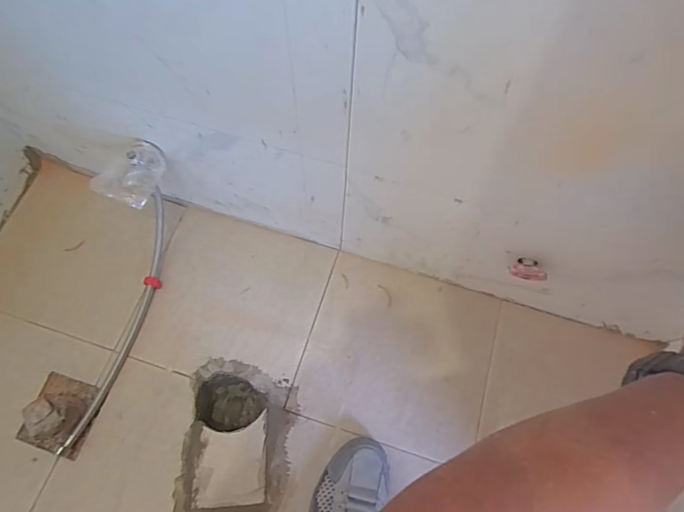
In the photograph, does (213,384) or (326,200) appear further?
(213,384)

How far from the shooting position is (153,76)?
486mm

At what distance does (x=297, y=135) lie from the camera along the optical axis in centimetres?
51.3

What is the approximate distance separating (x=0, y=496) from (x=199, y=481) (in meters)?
0.324

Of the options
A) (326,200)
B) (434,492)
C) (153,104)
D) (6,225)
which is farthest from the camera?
(6,225)

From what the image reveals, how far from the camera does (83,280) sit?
795 mm

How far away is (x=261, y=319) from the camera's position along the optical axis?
74.5 centimetres

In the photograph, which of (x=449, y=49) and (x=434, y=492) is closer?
(x=434, y=492)

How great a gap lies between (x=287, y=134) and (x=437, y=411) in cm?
49.1

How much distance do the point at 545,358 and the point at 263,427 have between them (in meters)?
0.482

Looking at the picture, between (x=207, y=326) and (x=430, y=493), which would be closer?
(x=430, y=493)

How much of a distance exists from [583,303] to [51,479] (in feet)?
2.823

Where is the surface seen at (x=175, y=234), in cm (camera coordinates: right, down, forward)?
(-29.8, -3.9, 78.4)

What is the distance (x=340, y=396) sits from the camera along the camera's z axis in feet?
2.294

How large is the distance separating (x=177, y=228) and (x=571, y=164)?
63.5 cm

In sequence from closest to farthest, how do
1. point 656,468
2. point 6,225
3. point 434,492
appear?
point 434,492 → point 656,468 → point 6,225

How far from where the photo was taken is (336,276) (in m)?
0.770

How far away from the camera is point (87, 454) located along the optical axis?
68.3 centimetres

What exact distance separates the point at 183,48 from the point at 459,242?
419 millimetres

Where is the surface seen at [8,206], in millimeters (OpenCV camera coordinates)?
(-606, -90, 796)

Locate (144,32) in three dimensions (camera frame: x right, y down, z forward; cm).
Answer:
(-19.1, -21.7, 42.3)

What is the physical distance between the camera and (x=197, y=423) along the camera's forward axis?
687 millimetres

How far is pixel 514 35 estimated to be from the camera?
1.035 feet
